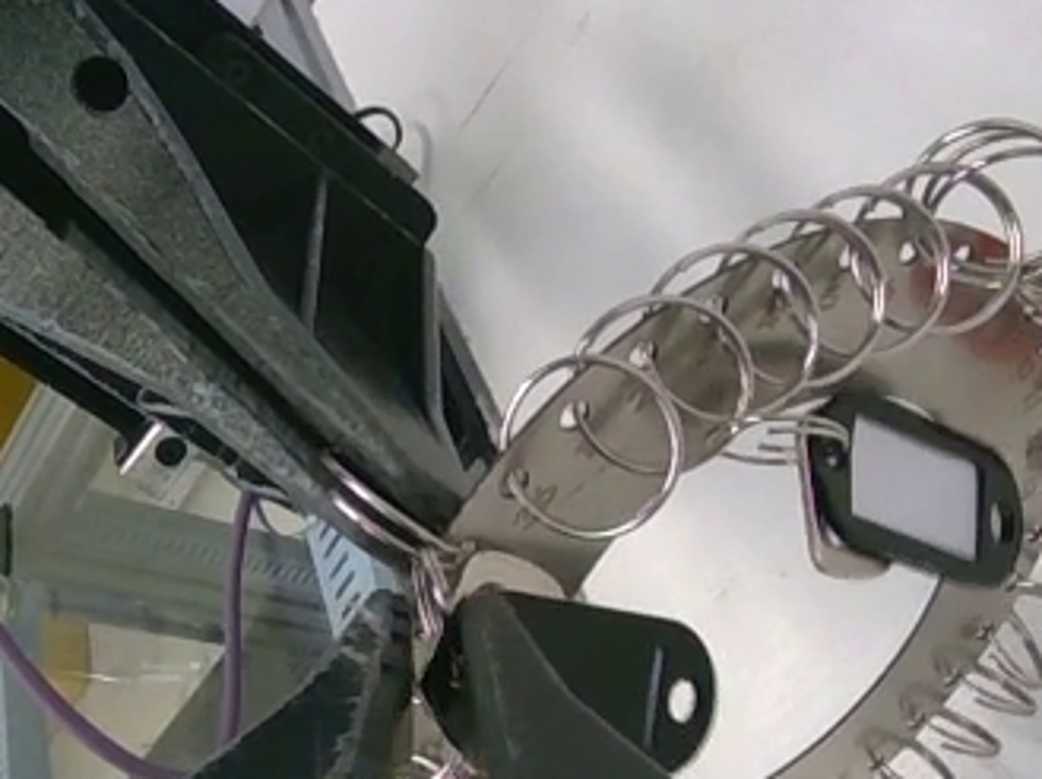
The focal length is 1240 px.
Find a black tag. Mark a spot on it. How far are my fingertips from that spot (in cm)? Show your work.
Where the fingertips would meet: at (436, 614), depth ≈ 14.9 cm
Black tag: at (910, 492), depth ≈ 16.4 cm
Ahead = object depth - fingertip depth = 16.4 - 14.9 = 1.5 cm
Right of the fingertips ≈ 6.3 cm
Down from the fingertips ≈ -1.4 cm
Total distance = sqrt(ahead^2 + right^2 + down^2) = sqrt(1.5^2 + 6.3^2 + (-1.4)^2) = 6.6 cm
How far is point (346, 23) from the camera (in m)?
0.652
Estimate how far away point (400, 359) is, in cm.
19.8
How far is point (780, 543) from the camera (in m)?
0.343
